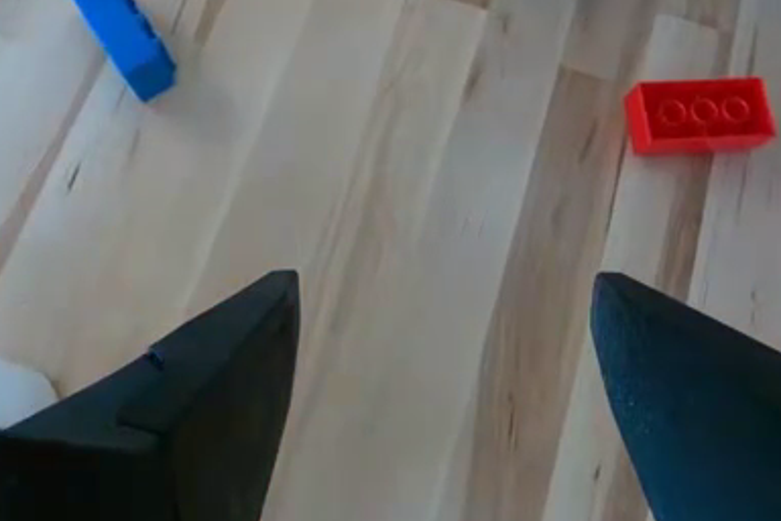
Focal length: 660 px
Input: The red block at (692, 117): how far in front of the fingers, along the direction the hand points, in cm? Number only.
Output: 21.4
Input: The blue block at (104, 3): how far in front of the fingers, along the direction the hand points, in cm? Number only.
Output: 22.4
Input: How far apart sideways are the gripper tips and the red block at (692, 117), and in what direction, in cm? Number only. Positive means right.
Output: +13.2
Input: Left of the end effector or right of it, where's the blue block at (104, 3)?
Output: left
